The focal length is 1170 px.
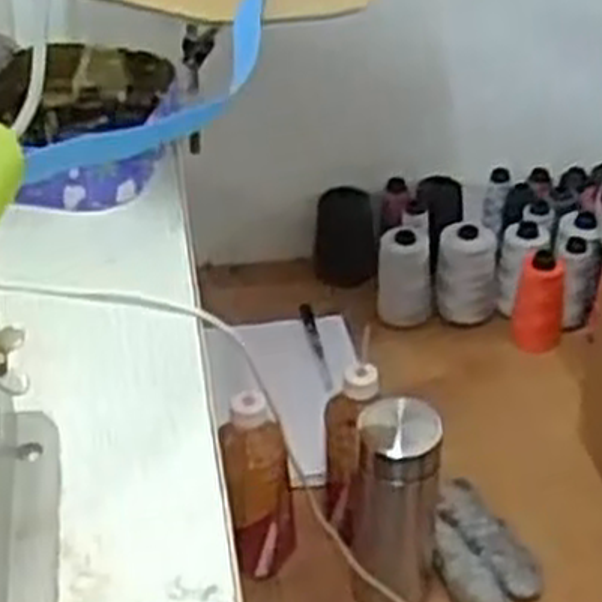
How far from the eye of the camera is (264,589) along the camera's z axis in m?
1.102

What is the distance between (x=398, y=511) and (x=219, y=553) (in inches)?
16.44

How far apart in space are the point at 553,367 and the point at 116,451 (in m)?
0.800

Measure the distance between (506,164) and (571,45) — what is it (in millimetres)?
172

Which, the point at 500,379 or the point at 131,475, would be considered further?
the point at 500,379

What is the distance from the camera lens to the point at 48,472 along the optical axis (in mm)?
629

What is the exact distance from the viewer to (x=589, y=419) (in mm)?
1140

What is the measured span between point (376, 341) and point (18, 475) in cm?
79.3

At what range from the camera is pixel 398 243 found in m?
1.321

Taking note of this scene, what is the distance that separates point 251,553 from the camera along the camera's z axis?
1096 mm

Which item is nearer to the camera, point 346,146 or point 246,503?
point 246,503

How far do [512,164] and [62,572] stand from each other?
0.999 metres

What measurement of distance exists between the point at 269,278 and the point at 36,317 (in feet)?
2.541

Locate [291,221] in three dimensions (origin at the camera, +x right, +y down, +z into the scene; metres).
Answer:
(-0.011, -0.098, 1.450)

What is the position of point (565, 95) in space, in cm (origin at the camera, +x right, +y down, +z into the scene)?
(32.0, -24.9, 139.9)

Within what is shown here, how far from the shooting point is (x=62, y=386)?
2.263 feet

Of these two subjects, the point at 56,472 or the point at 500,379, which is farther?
the point at 500,379

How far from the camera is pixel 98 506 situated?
608 mm

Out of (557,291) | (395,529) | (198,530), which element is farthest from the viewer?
(557,291)

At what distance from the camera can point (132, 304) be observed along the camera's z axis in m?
0.751

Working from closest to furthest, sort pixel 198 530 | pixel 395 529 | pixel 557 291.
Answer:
pixel 198 530
pixel 395 529
pixel 557 291

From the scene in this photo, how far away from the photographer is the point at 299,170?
1358mm

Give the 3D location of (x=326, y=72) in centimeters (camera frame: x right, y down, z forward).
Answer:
(2.7, -24.4, 125.0)
